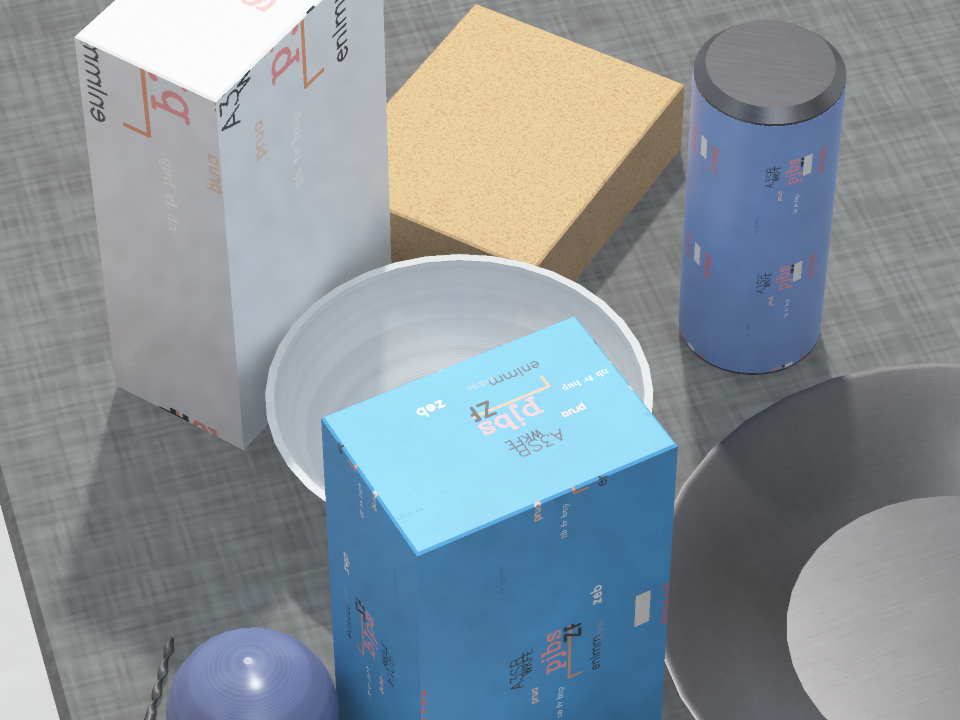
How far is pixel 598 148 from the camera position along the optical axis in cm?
127.7

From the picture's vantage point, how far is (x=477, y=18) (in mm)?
1328

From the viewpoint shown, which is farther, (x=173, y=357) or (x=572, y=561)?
(x=173, y=357)

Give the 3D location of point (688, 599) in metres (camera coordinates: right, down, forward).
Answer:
(0.071, 0.082, 1.149)

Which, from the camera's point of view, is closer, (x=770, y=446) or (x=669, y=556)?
(x=669, y=556)

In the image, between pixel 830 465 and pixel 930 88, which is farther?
pixel 930 88

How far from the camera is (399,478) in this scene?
1001mm

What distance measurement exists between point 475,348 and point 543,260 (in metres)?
0.04

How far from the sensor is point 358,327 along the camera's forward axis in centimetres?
122.8

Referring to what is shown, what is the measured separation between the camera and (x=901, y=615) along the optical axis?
1.16m

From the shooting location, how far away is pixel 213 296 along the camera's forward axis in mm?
1167

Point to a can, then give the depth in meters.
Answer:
[759,195], 1.173 meters

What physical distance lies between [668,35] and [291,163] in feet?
0.87

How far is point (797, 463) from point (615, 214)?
0.14 meters

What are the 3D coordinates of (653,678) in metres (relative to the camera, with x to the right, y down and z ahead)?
(0.056, 0.103, 1.091)

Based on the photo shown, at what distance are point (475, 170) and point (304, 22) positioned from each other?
0.16 metres

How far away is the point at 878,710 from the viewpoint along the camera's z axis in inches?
44.68

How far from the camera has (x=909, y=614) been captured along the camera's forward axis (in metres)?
1.16
